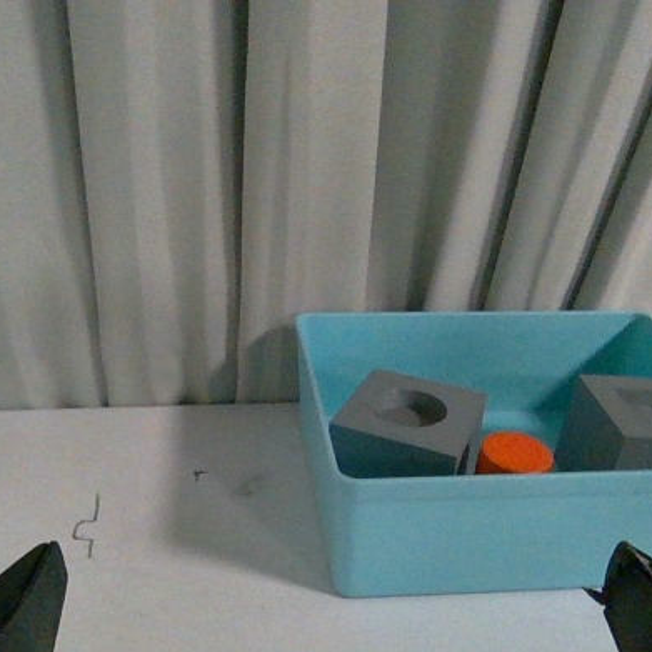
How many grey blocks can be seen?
Two grey blocks.
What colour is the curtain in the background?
The curtain is a pale grey.
Lateral offset, tool tip to the box at (512, 534)?
My estimate is 14.4 cm right.
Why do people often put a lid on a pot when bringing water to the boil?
A lid keeps the heat in, so the water boils sooner.
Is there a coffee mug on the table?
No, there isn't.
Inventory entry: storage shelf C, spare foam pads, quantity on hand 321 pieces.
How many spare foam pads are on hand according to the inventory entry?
321 pieces.
